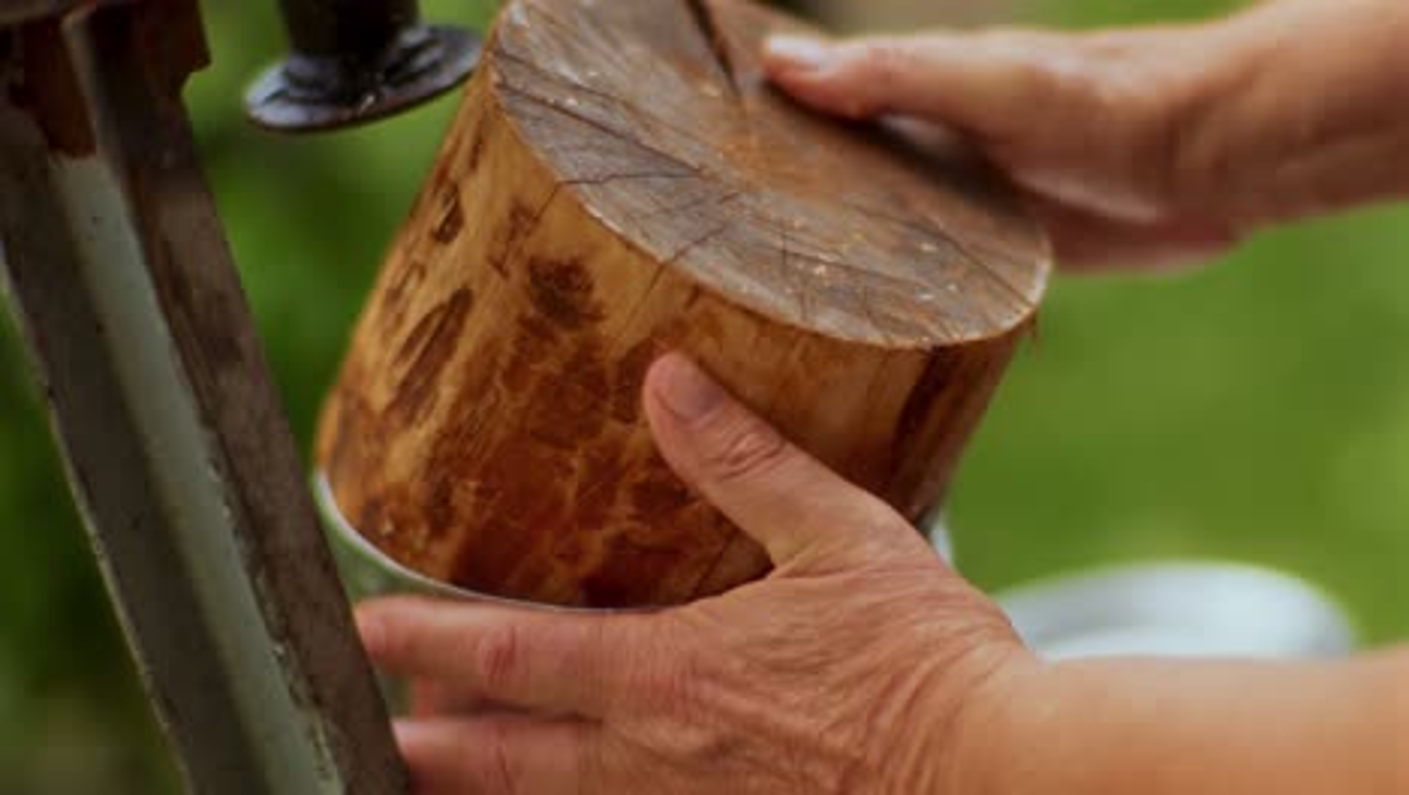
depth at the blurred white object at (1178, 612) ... 148 cm.
